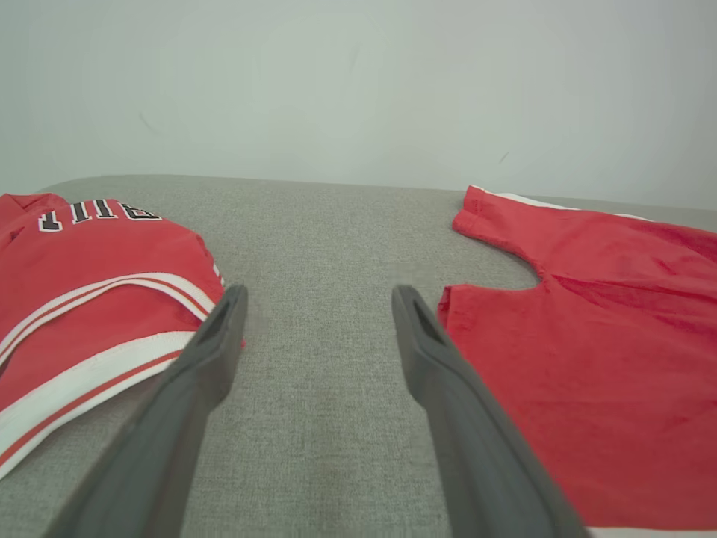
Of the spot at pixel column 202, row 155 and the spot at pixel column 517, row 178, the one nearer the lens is the spot at pixel column 202, row 155.
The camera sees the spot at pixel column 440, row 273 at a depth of 27.7 centimeters.
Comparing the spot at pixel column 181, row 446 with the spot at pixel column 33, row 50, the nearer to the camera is the spot at pixel column 181, row 446.
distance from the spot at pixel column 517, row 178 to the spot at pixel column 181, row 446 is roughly 65.8 centimeters
